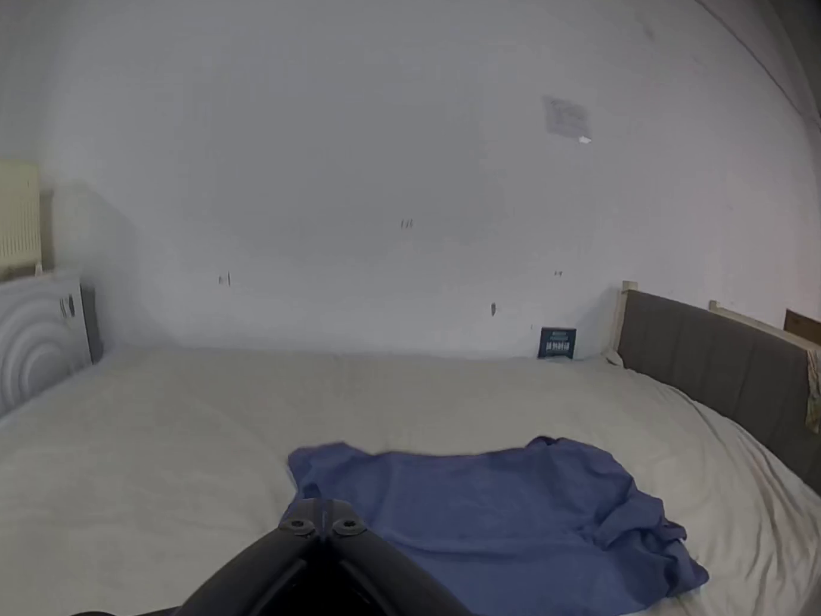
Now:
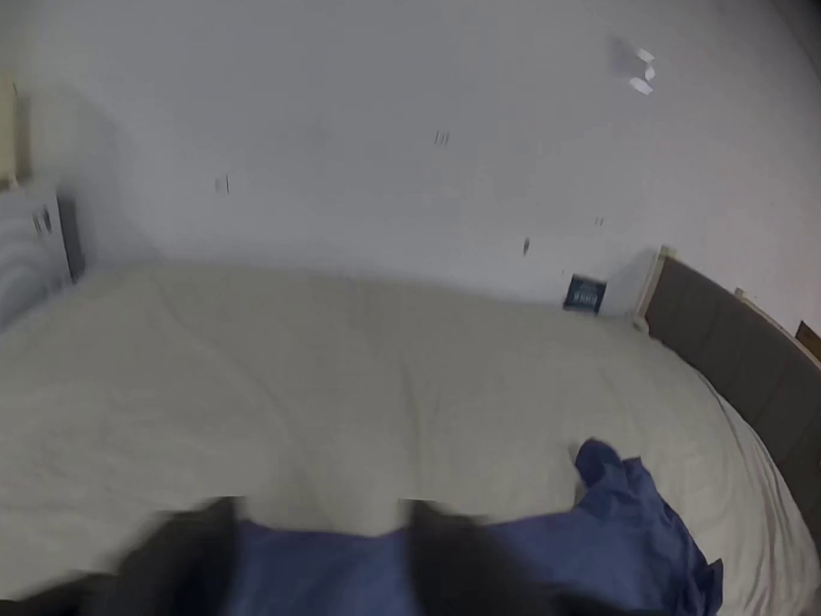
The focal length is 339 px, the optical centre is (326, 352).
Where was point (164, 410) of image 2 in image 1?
[183, 455]
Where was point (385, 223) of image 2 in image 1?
[365, 305]
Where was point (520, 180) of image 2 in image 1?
[479, 251]
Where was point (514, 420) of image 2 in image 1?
[477, 449]
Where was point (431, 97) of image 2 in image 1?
[394, 190]
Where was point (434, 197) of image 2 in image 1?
[405, 277]
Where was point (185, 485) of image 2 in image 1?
[200, 504]
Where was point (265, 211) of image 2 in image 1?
[262, 301]
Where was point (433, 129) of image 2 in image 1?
[398, 218]
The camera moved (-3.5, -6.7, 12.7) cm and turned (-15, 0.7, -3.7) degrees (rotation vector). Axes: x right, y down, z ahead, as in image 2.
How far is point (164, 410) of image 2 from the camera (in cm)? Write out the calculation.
Match in image 1: (183, 455)
Lens distortion: too large to triangulate
Estimated depth ≈ 45.1 cm
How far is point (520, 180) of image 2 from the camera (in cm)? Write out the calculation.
Match in image 1: (479, 251)
Lens distortion: too large to triangulate
Estimated depth ≈ 84.7 cm
